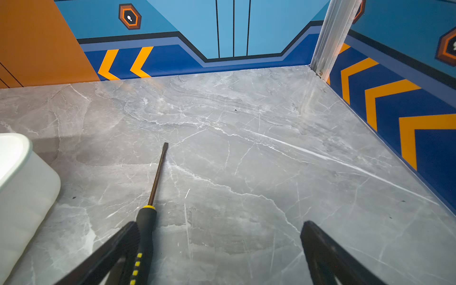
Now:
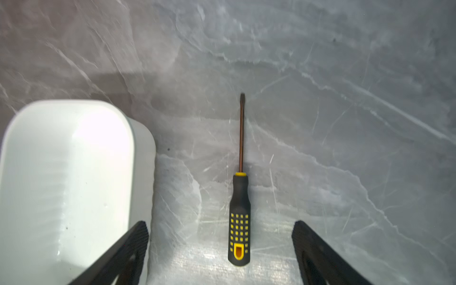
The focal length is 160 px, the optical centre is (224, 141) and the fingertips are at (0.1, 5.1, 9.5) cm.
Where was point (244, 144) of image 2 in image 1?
[160, 182]
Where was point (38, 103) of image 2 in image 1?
out of view
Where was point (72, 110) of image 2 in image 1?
out of view
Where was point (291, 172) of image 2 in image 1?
[207, 204]
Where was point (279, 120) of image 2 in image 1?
[196, 159]
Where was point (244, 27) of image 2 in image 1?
[174, 106]
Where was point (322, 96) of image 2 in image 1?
[231, 140]
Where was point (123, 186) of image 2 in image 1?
out of view
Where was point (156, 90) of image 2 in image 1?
[87, 146]
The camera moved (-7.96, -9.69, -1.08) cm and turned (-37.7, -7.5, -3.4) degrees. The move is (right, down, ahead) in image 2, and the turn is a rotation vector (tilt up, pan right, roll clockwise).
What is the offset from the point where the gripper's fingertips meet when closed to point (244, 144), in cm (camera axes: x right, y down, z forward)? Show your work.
In image 1: (160, 182)
Lens distortion: small
Without the rotation = (160, 182) rotated by (37.7, 7.5, 3.4) degrees = (182, 69)
Disparity in y = 69 - 144 = -75 px
Pixels from centre = 69 - 141 = -72 px
Depth = (focal length * move down - pixels from centre * move ahead) / disparity = (160 * (-9.69) - (-72) * (-1.08)) / (-75) = (-1550.4 - 77.76) / (-75) = -1628.16 / (-75) = 21.7 cm
Right of the camera = (x - centre x) * depth / focal length = (244 - 224) * 21.7 / 160 = 2.7 cm
Down from the camera = (y - centre y) * depth / focal length = (144 - 141) * 21.7 / 160 = 0.4 cm
Offset = (right, down, depth) - fingertips = (2.7, 0.4, 21.7) - (0.1, 5.1, 9.5) = (2.6, -4.7, 12.2) cm
Would the fingertips close on that exact spot? no
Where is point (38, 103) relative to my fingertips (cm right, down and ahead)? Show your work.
In image 1: out of view, so can't triangulate
Depth: about 19.2 cm
Right of the camera: about -22.4 cm
Down from the camera: about -4.2 cm
Offset = (right, down, depth) - fingertips = (-22.4, -4.2, 19.2) - (0.1, 5.1, 9.5) = (-22.5, -9.3, 9.7) cm
Would the fingertips close on that exact spot? no
